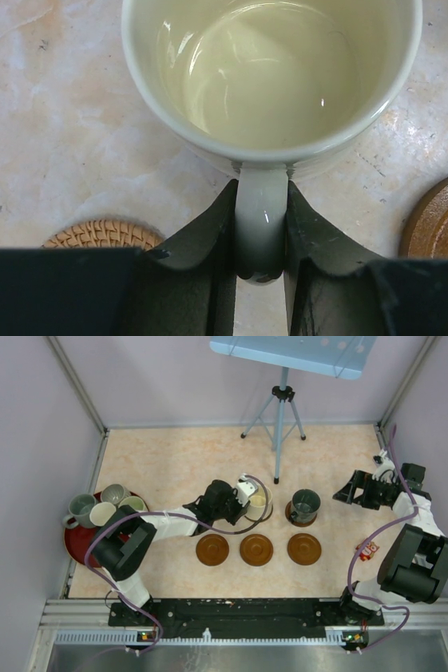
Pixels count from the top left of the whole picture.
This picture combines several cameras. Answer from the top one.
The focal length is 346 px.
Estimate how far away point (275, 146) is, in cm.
14.9
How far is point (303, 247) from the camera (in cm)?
8.1
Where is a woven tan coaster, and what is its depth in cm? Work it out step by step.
Position in the image: (104, 234)
Edge pixels: (58, 232), (159, 234)
Size in the image = sqrt((159 - 58)^2 + (234 - 232)^2) = 101 px
True size: about 5.8 cm
Depth = focal length * true size / size in the image = 346 * 5.8 / 101 = 19.9 cm
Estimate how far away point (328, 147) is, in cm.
9.8
